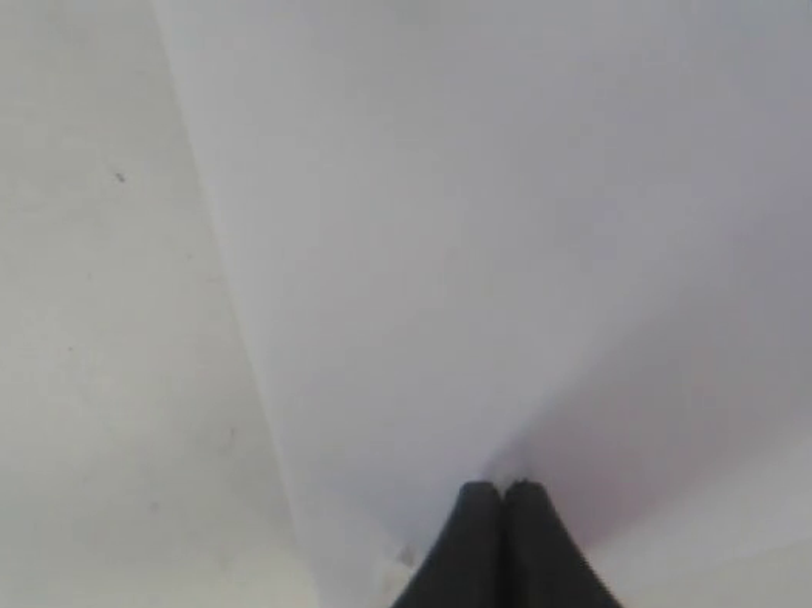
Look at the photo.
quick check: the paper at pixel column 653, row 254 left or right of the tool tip right
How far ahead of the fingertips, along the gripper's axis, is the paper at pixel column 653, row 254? 2.0 centimetres
